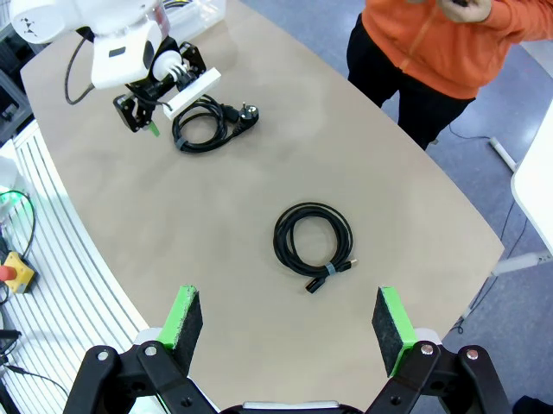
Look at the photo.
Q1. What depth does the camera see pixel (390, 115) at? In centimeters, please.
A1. Pixel (390, 115) sits about 163.4 centimeters away.

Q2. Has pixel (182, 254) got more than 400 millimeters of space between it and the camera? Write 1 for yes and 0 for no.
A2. 1

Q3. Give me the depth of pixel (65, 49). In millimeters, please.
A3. Roughly 638 millimeters from the viewpoint.

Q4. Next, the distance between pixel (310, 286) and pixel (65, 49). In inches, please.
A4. Straight line: 34.6 inches.

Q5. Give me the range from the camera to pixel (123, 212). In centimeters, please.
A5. Roughly 51.8 centimeters from the viewpoint.

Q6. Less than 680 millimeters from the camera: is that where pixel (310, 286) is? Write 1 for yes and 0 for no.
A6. 1

